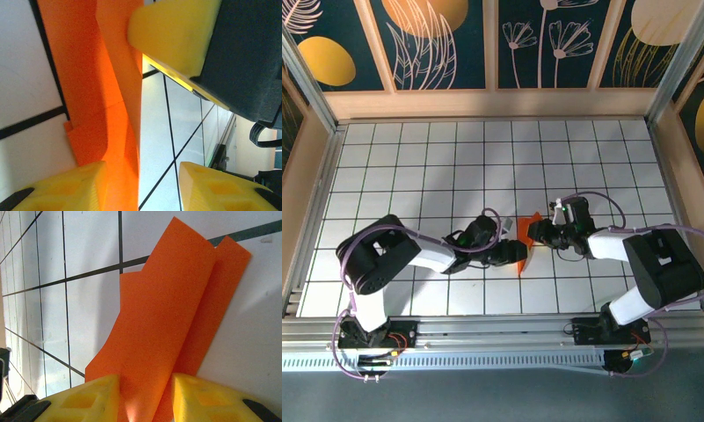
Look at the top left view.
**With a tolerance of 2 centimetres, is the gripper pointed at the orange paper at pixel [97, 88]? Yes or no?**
No

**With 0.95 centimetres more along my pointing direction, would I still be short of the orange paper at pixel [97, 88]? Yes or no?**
Yes

